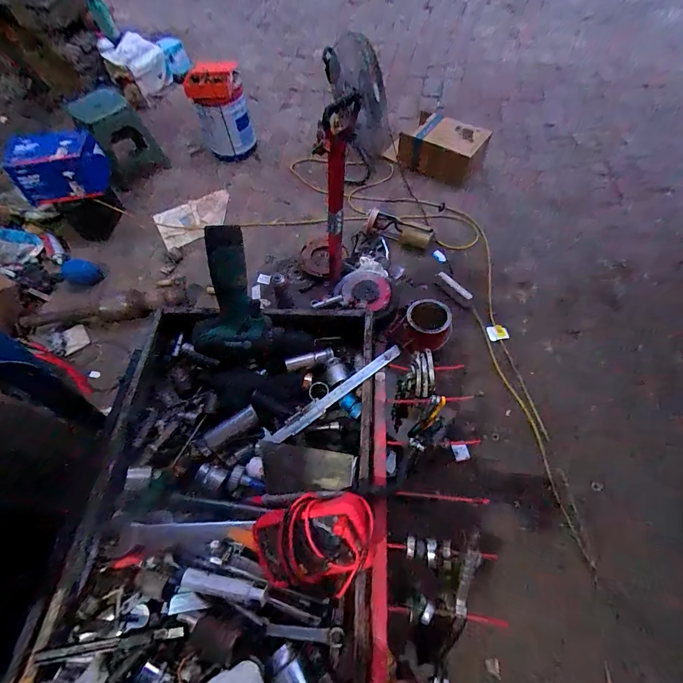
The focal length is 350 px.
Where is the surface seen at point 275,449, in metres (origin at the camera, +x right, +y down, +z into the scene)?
(-0.086, 0.141, 0.460)

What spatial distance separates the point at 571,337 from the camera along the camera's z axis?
138.2cm

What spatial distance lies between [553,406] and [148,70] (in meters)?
2.767

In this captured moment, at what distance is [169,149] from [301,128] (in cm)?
80.9

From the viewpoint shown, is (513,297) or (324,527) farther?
(513,297)

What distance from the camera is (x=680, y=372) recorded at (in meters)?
1.236

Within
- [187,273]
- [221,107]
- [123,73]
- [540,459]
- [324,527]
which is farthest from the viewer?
[123,73]

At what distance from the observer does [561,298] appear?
1.409 m

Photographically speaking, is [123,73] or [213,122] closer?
[213,122]

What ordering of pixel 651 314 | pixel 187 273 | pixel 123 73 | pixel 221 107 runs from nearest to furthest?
pixel 651 314 < pixel 187 273 < pixel 221 107 < pixel 123 73

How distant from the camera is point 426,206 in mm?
1761

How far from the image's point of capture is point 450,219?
1773 mm

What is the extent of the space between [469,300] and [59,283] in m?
1.737

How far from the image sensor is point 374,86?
5.012ft

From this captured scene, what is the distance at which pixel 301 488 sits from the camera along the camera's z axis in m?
0.435

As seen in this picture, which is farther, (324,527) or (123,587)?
(123,587)

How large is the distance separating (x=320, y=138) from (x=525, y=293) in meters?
1.045

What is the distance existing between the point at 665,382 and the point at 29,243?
2.609 m

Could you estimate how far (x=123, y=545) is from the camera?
43.6 cm

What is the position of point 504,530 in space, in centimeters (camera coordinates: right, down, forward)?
(51.1, 59.2, 111.0)

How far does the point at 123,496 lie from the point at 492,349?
1275 millimetres

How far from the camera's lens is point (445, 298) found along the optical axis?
1515mm

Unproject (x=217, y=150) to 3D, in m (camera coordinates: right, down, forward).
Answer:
(-0.693, -1.066, 1.977)
